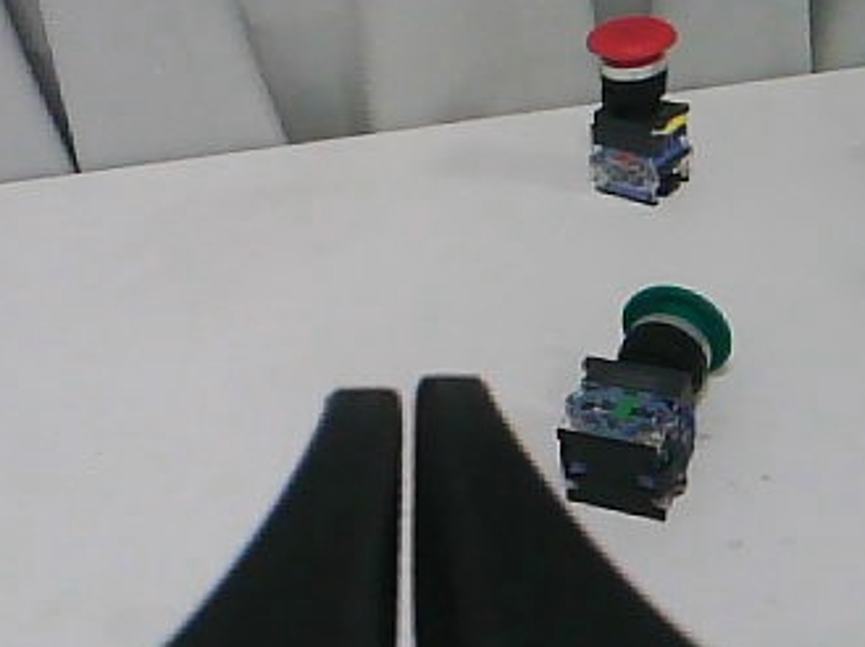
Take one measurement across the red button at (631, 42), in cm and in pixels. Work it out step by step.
Real span ≈ 3.7 cm
Opposite edges: (587, 42), (674, 42)
Span in the image = 674 − 587 = 87 px
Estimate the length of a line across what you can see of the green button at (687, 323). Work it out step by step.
Real span ≈ 3.6 cm
Opposite edges: (633, 297), (730, 344)
Span in the image = √((730 − 633)² + (344 − 297)²) = 108 px
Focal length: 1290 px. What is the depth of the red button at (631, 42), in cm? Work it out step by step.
Distance from the camera = focal length × real span / span in the image = 1290 × 3.7 / 87 = 54.9 cm
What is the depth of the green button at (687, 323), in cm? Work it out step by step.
Distance from the camera = focal length × real span / span in the image = 1290 × 3.6 / 108 = 43.0 cm
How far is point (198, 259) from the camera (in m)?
0.602
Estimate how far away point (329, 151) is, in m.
0.678
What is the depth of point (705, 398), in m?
0.453
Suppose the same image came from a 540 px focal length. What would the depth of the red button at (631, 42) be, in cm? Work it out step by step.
Distance from the camera = focal length × real span / span in the image = 540 × 3.7 / 87 = 23.0 cm
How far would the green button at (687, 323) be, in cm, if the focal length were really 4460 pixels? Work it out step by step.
Distance from the camera = focal length × real span / span in the image = 4460 × 3.6 / 108 = 148.7 cm
